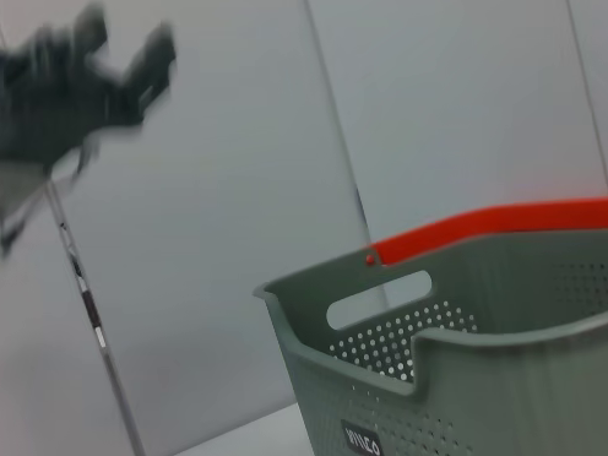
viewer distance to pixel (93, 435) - 81.8 centimeters
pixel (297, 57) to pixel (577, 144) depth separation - 28.8 centimeters
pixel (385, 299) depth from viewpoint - 96.4 centimeters
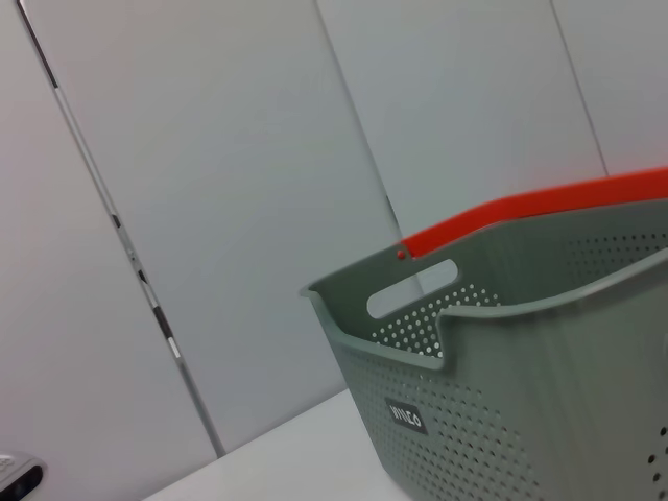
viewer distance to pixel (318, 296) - 54.2 centimeters
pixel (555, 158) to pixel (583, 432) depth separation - 32.0 centimeters
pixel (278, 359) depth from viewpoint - 85.1 centimeters
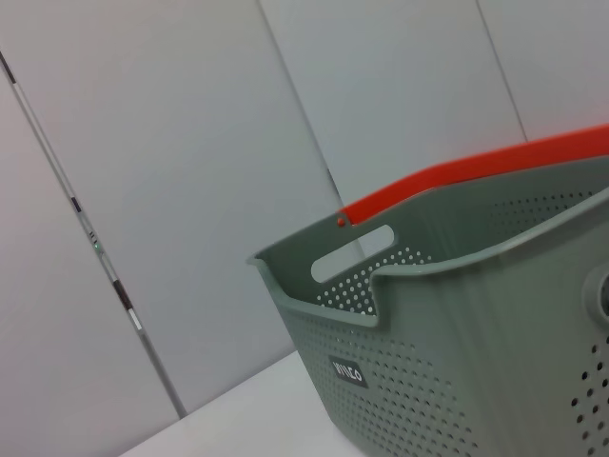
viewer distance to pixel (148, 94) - 80.2 centimeters
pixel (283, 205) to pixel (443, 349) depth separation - 56.3 centimeters
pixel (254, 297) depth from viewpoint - 85.0 centimeters
